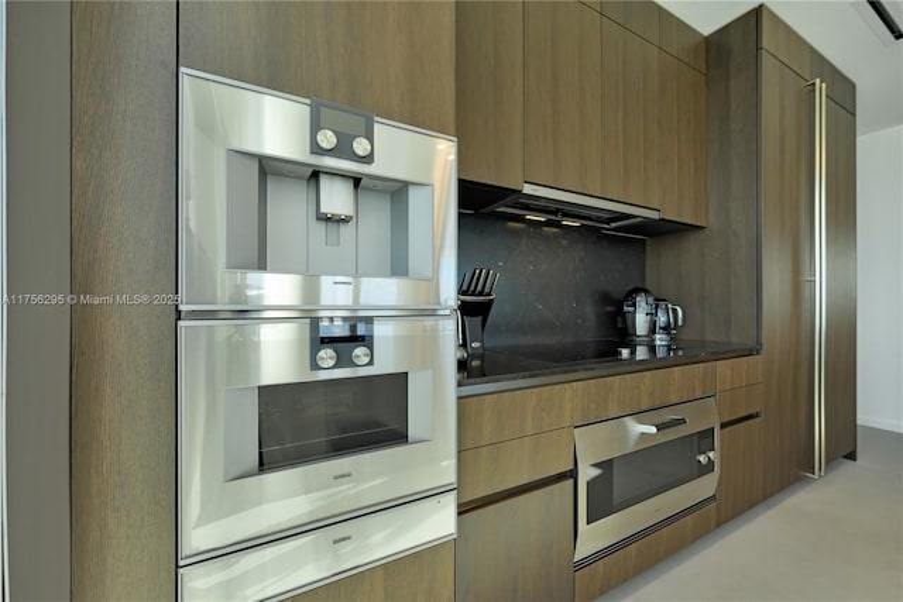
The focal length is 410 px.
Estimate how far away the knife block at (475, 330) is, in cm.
161.3
